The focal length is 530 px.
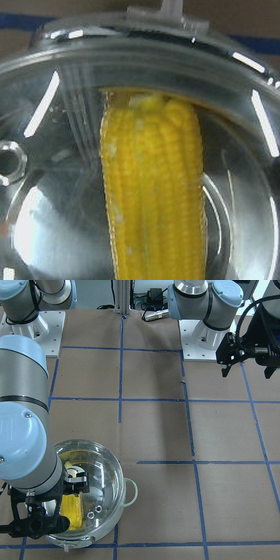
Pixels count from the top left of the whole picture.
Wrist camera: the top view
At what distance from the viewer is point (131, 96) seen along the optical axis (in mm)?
234

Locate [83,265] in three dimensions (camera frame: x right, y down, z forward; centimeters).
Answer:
(-3.5, 7.8, 32.1)

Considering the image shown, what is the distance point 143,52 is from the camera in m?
0.20

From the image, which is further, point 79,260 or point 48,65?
point 79,260

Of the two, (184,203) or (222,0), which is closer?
(184,203)

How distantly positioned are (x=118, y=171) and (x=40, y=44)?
75 mm

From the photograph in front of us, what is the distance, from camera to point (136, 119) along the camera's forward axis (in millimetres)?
239

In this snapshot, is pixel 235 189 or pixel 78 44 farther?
pixel 235 189

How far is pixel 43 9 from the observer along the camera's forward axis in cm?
32.6

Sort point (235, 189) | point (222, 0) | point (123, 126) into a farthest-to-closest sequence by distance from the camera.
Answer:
point (222, 0), point (235, 189), point (123, 126)

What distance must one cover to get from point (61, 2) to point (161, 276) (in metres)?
0.18

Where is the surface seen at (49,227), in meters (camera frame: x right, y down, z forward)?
(-0.055, 0.053, 0.319)

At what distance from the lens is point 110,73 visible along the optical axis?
206 millimetres

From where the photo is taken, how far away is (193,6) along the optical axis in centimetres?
32.8

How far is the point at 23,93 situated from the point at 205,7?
163mm

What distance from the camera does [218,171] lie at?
0.30 meters

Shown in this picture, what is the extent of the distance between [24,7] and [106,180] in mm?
132

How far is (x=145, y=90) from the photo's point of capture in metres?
0.21

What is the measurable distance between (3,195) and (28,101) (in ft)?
0.37

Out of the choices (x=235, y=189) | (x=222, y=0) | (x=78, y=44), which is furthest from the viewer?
(x=222, y=0)

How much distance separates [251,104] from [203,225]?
8.1 cm

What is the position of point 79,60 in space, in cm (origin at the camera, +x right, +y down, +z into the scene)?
(-2.3, -3.0, 20.1)

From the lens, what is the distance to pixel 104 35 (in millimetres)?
205
